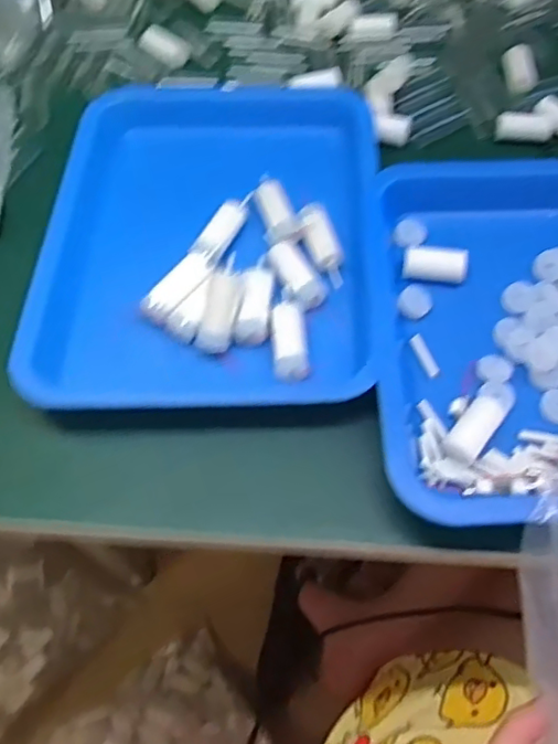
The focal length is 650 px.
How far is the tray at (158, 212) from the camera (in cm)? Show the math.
Edges: (11, 343), (377, 341)
True size ≈ 25.8 cm
Size in the image = √((377 - 11)² + (343 - 341)²) = 366 px
Distance from the camera = focal length × true size / size in the image = 650 × 25.8 / 366 = 45.8 cm
